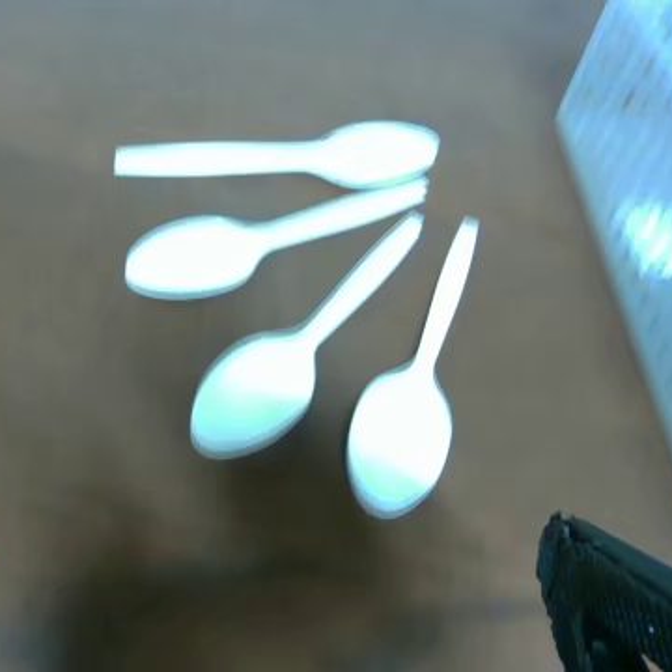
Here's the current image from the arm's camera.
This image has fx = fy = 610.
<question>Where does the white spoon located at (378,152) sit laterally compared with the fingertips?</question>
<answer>7.1 centimeters right</answer>
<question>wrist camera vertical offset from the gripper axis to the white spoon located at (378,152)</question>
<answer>1.6 centimeters up</answer>
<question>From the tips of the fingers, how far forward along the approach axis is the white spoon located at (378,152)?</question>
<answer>Approximately 27.5 centimeters</answer>
